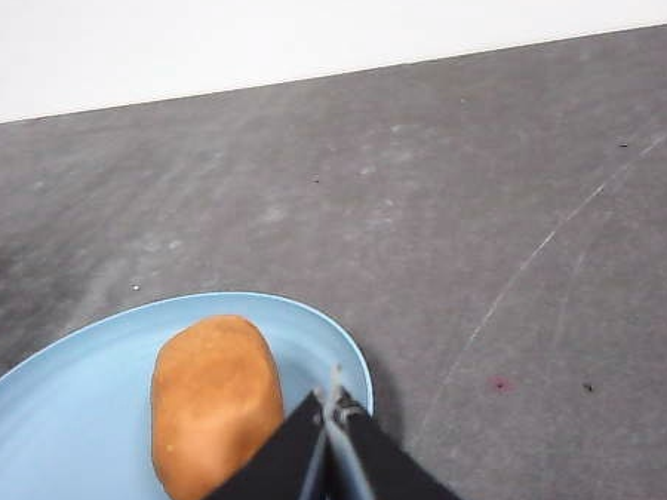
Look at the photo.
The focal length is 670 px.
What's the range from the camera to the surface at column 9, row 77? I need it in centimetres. 86.6 centimetres.
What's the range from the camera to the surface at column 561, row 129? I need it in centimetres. 52.4 centimetres.
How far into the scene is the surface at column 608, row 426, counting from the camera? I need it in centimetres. 26.8 centimetres.
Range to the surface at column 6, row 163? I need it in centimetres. 73.1 centimetres.
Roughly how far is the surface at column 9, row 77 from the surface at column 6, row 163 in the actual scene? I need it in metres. 0.194 metres.
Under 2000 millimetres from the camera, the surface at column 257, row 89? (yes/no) Yes.
